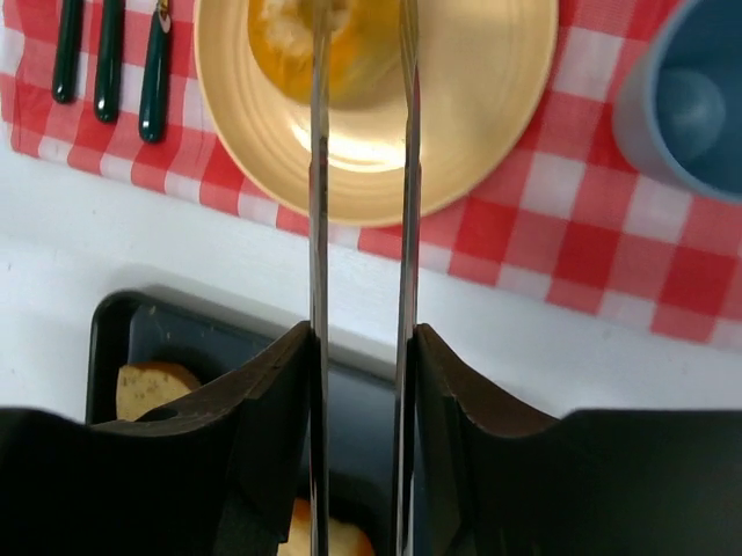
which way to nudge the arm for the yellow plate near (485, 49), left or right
right
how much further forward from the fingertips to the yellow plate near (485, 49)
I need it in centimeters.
16.5 cm
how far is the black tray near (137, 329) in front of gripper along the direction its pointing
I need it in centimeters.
11.3 cm
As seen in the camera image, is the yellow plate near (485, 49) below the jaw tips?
no
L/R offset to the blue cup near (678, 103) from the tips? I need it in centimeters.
15.8 cm to the right
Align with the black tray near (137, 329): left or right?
left
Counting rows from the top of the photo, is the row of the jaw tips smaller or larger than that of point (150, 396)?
smaller
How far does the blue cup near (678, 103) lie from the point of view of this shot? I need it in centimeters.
23.2 cm
